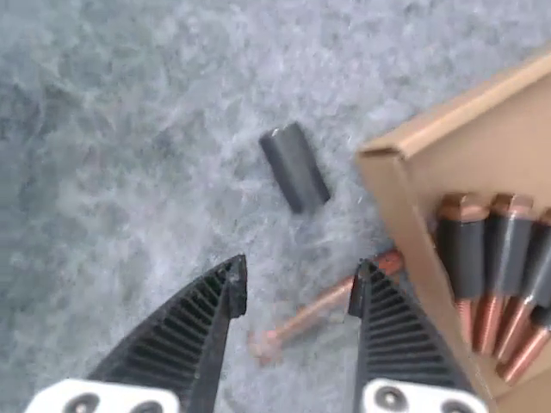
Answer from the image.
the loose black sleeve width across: 1.8 centimetres.
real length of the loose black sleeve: 3.7 centimetres.
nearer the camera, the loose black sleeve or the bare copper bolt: The loose black sleeve.
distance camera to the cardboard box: 13.5 centimetres.
